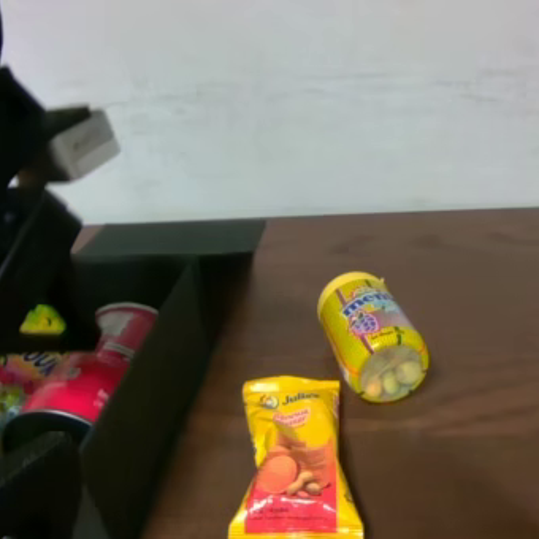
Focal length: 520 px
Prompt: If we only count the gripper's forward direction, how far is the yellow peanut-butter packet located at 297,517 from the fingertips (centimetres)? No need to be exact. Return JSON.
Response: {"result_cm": 11}

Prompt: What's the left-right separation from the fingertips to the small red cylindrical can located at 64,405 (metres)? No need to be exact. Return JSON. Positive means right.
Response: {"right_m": -0.13}

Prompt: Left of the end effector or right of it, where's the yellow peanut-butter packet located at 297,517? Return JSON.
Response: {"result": "left"}

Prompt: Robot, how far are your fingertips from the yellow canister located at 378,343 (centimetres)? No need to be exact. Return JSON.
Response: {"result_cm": 22}

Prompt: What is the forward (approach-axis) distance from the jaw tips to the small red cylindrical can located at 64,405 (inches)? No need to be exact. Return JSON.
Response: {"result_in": 5}

